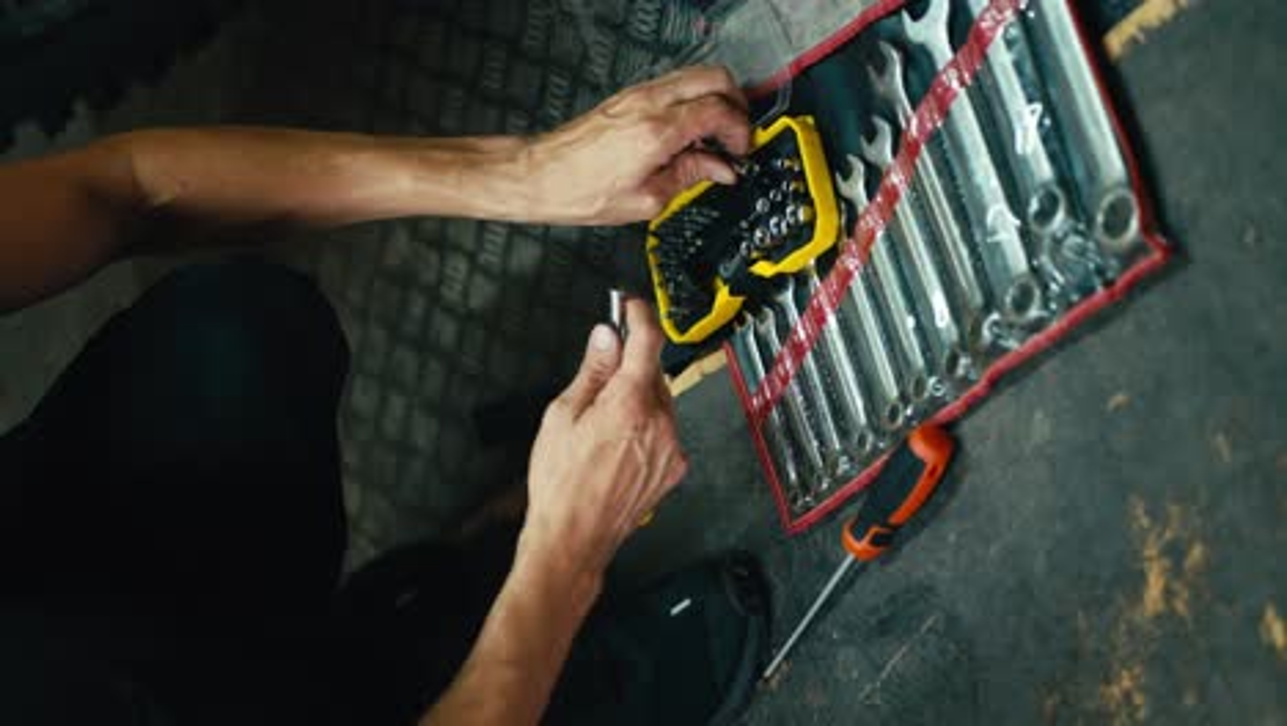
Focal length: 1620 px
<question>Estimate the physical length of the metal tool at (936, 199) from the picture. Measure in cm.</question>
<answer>18.7cm.</answer>
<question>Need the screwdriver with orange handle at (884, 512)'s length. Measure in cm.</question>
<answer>18.4cm.</answer>
